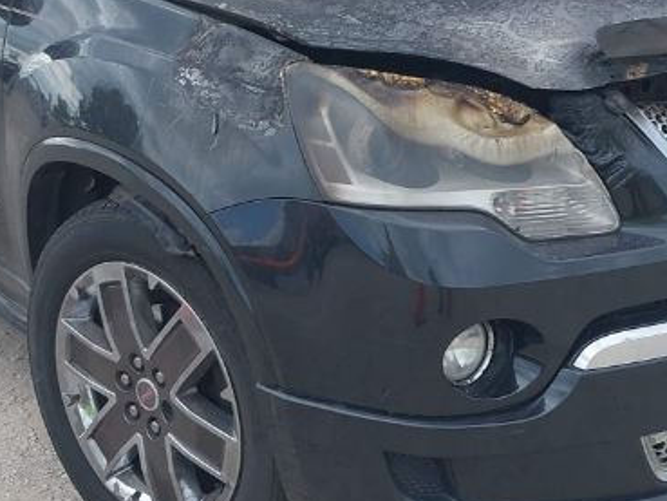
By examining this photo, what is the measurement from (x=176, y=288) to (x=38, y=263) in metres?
0.58

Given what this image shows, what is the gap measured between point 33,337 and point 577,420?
1422mm

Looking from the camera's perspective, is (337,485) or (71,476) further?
(71,476)

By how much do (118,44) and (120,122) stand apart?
193mm

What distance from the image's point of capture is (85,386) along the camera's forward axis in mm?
3003

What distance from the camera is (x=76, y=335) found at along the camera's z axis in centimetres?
296

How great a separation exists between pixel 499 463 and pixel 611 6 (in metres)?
0.90

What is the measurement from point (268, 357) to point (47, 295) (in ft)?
2.67

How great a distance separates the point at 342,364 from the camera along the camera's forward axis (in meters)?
2.32

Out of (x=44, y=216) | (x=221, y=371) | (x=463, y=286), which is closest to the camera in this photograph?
(x=463, y=286)

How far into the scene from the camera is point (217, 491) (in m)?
2.79

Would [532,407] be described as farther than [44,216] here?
No

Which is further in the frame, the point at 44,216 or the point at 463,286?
the point at 44,216

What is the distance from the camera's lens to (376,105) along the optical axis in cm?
232

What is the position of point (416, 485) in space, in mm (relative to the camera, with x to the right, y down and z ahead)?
(152, 434, 2381)

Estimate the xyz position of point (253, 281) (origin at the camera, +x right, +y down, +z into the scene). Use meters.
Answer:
(-0.15, 0.06, 2.38)

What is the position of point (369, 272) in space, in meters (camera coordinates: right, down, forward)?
(0.06, 0.04, 2.25)

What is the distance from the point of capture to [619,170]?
7.53ft

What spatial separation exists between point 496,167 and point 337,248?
1.06 feet

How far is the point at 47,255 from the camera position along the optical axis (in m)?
2.95

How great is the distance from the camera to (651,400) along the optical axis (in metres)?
2.31

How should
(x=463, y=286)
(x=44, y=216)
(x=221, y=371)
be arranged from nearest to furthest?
(x=463, y=286)
(x=221, y=371)
(x=44, y=216)

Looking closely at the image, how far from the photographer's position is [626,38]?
2.33 m
